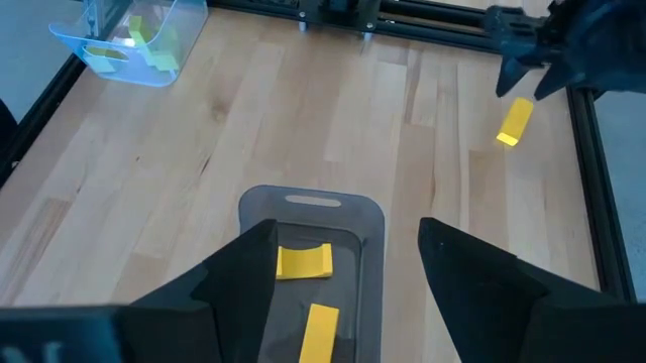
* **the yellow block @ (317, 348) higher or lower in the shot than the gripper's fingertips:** Lower
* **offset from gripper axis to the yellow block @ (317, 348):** Left: 0.017m and down: 0.209m
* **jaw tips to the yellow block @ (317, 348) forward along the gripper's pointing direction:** 0.144m
